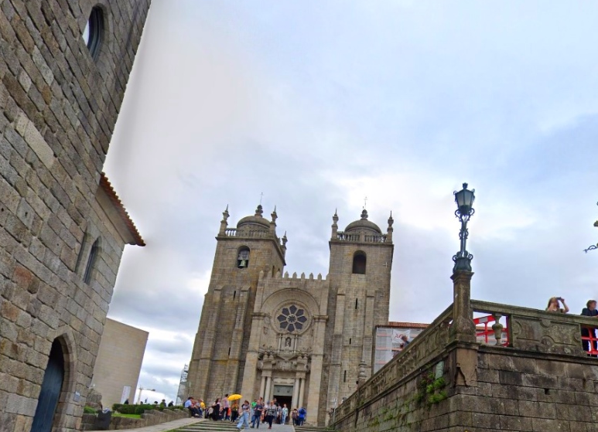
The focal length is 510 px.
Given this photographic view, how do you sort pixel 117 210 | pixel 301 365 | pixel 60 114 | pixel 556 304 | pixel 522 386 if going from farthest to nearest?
pixel 301 365 > pixel 117 210 > pixel 556 304 > pixel 522 386 > pixel 60 114

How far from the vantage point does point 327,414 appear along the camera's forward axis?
3413 cm

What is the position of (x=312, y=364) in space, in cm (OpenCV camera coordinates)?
(92, 1035, 3527)

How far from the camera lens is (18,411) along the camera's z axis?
647cm

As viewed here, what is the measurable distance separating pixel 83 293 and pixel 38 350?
5.04m

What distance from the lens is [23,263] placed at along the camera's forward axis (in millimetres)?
6266

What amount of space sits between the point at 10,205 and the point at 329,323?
108ft

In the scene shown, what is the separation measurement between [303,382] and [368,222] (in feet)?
47.2

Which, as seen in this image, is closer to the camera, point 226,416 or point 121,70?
point 121,70

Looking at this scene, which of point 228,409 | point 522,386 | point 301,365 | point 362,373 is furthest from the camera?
point 301,365

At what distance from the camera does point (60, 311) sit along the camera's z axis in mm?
7609

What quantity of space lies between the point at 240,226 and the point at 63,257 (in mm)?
36172

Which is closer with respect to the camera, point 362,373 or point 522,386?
point 522,386

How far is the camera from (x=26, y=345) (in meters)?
6.54

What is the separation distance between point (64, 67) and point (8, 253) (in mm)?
2624

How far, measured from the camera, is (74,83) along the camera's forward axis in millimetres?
7151

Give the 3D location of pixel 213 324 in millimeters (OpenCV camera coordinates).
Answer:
(-6465, 8160, 38097)

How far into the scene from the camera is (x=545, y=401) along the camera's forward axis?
8128 millimetres

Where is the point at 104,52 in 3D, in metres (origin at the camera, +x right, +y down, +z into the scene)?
(-3.10, -2.60, 8.03)

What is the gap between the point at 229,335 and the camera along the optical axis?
38.0 m

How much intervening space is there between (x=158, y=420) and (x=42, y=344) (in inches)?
524

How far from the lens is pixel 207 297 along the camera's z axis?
39.5 meters
